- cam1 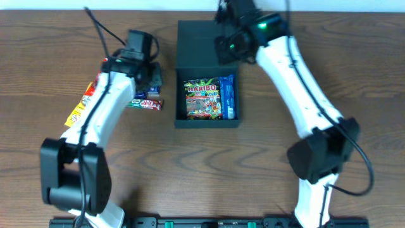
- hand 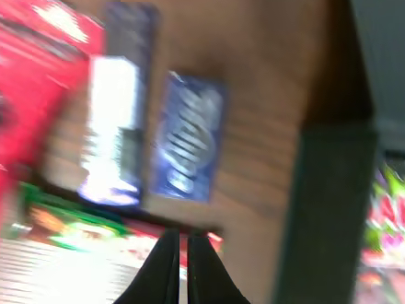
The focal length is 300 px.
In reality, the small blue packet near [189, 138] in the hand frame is 0.040 m wide.
